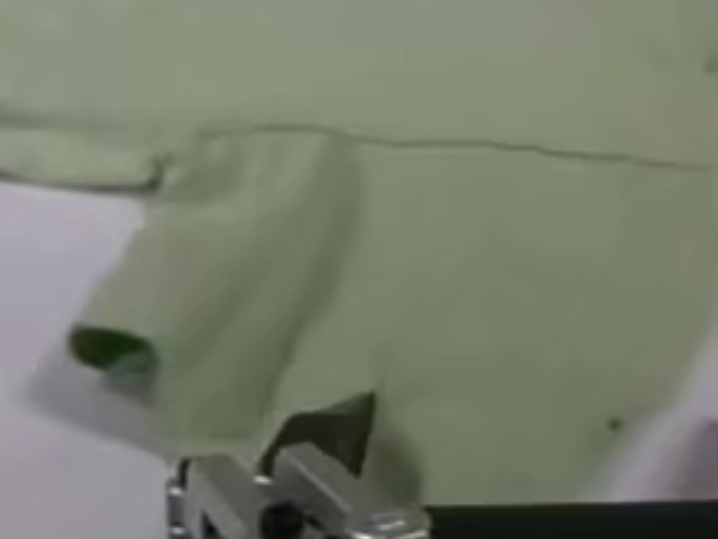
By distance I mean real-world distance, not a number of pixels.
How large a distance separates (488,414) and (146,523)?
8.7cm

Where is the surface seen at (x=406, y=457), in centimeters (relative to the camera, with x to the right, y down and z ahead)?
(1.3, 4.8, 24.7)

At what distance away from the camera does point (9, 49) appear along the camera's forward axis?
0.409m

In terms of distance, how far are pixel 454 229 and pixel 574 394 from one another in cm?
7.7

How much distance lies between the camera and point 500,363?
263mm

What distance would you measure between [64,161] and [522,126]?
6.33 inches

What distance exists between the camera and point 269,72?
383mm

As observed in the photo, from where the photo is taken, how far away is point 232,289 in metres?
0.286

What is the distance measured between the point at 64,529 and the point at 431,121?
186 mm

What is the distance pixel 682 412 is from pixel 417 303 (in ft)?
0.275

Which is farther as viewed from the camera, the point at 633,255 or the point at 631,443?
the point at 633,255

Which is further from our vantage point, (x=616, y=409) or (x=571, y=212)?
(x=571, y=212)

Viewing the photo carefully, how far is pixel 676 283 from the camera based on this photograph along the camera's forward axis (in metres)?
0.277

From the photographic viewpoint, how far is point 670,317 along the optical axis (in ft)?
0.875

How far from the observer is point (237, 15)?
1.378ft

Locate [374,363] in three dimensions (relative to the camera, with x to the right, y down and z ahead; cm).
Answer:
(0.5, 2.6, 27.0)

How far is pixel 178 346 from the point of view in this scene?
27.0cm

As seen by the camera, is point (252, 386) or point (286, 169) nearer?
point (252, 386)

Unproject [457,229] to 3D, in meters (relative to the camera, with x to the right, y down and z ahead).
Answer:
(0.032, -0.013, 0.306)

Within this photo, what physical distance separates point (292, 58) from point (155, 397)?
0.568 ft

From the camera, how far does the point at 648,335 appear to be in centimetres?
26.3
